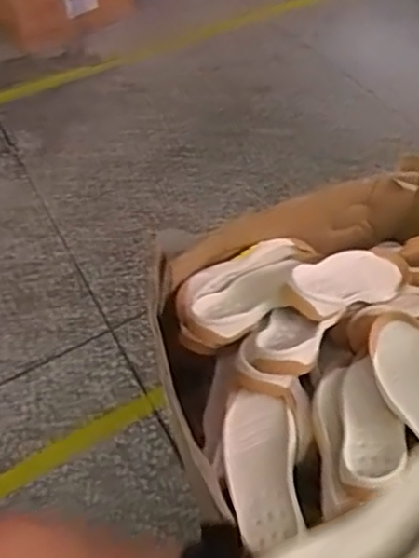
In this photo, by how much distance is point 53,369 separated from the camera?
1.330 metres

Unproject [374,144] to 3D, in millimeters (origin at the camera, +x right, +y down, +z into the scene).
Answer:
(466, -376, 1694)

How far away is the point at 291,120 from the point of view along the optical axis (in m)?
1.800

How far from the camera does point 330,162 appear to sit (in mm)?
1707

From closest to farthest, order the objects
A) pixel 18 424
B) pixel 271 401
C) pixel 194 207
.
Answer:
pixel 271 401
pixel 18 424
pixel 194 207

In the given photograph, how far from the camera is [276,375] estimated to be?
2.562 ft

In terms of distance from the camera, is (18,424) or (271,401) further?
(18,424)

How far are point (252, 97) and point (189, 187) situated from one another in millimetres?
396

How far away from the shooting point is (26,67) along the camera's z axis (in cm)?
202.2

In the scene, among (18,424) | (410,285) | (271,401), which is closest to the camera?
(271,401)

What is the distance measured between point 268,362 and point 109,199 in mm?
980

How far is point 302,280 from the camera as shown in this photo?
2.733ft

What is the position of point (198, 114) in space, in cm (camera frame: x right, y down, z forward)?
(-3.5, -50.3, 186.9)

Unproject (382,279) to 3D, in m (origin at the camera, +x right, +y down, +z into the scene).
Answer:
(0.257, 0.002, 0.918)

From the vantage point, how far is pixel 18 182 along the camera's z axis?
5.549 feet

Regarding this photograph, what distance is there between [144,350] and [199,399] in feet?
1.183

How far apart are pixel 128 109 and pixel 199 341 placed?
3.790ft

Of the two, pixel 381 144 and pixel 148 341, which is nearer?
pixel 148 341

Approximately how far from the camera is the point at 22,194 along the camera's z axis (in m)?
1.667

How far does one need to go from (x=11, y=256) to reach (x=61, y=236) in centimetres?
12.1

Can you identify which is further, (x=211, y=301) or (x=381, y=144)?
(x=381, y=144)

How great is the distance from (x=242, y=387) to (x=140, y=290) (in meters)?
0.666

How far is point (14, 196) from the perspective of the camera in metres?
1.663
